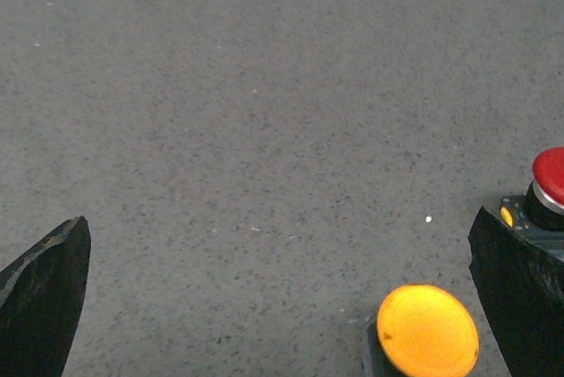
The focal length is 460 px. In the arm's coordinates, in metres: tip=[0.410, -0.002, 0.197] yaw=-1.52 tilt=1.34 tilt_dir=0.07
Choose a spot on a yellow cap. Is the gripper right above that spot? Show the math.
Yellow cap: at (428, 334)
Spot straight below the gripper: below the picture
Gap right in the picture ≈ 0.064 m
Gap up in the picture ≈ 0.016 m
Picture right, in the arm's axes = (cos(yaw), sin(yaw)) = (cos(-1.52), sin(-1.52)) = (0.051, -0.999)
Picture up, in the arm's axes = (-sin(yaw), cos(yaw)) = (0.999, 0.051)
Move = gap right × picture right + gap up × picture up = 0.064 × (0.051, -0.999) + 0.016 × (0.999, 0.051) = (0.019, -0.063) m
Target = tip + move = (0.410, -0.002) + (0.019, -0.063) = (0.429, -0.065) m
Length of the move = √(0.019² + (-0.063)²) = 0.066 m
Lined up (within 0.02 m)? 0.066 ≥ 0.02, so no
